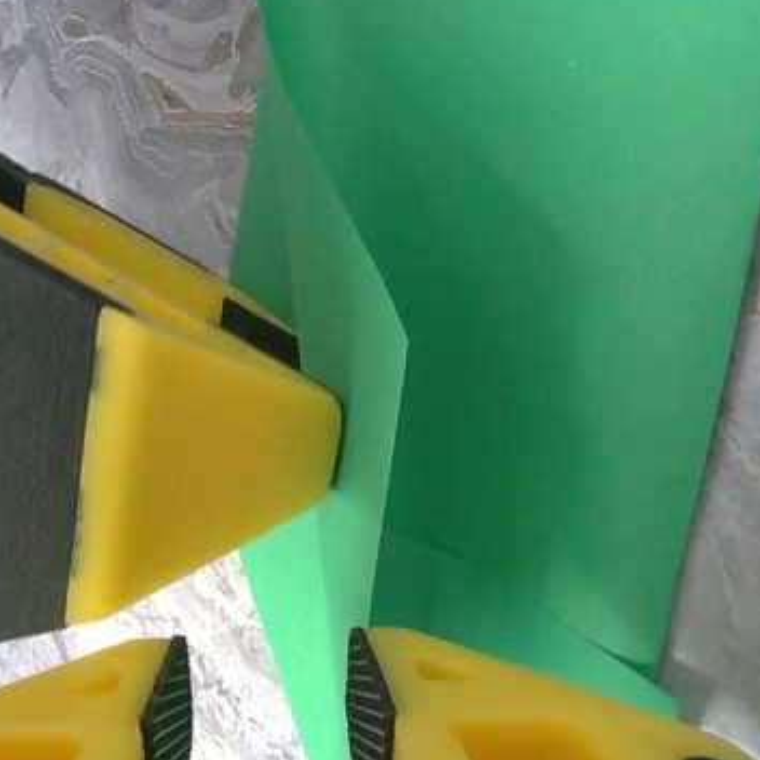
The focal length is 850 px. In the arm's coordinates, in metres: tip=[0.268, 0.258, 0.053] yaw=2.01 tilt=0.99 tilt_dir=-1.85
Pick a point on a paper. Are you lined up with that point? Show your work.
Paper: at (538, 223)
Spot straight below the gripper: (484, 624)
Error right in the picture ≈ 0.014 m
Error up in the picture ≈ 0.055 m
Picture right, in the arm's axes = (cos(yaw), sin(yaw)) = (cos(2.01), sin(2.01)) = (-0.425, 0.905)
Picture up, in the arm's axes = (-sin(yaw), cos(yaw)) = (-0.905, -0.425)
Move = error right * picture right + error up * picture up = 0.014 * (-0.425, 0.905) + 0.055 * (-0.905, -0.425) = (-0.056, -0.011) m
Target = tip + move = (0.268, 0.258) + (-0.056, -0.011) = (0.212, 0.247) m
Length of the move = sqrt((-0.056)^2 + (-0.011)^2) = 0.057 m
Lined up (within 0.02 m)? 0.057 >= 0.02, so no
